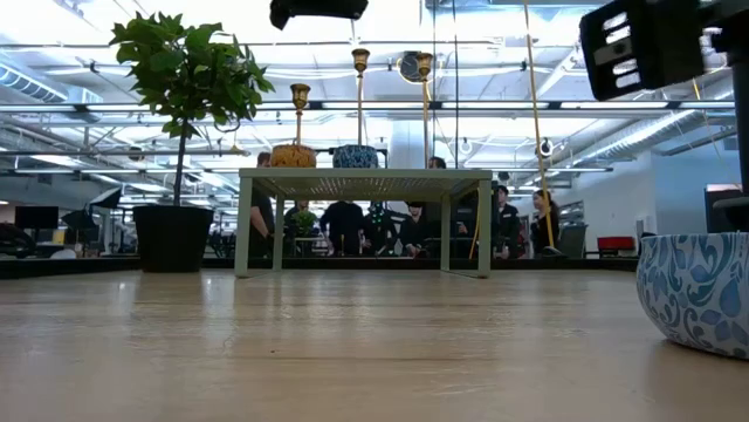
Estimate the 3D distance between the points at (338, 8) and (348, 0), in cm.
2.9
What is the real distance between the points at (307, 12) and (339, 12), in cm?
3.6
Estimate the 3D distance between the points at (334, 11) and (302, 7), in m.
0.034
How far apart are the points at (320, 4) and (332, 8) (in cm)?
1.5
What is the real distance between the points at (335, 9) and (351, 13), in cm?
1.8
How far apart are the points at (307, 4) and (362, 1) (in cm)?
6.2
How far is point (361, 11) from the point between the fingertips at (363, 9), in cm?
0.9
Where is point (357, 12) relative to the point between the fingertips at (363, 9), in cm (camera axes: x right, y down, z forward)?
-0.7, -0.1, 0.7
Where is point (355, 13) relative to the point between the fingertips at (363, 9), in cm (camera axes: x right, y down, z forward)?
-0.9, 0.0, 0.7
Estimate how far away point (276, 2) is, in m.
0.442
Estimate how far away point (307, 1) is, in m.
0.413
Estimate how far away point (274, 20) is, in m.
0.459
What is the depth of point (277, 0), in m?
0.442
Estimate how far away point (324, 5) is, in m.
0.415
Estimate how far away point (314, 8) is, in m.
0.414
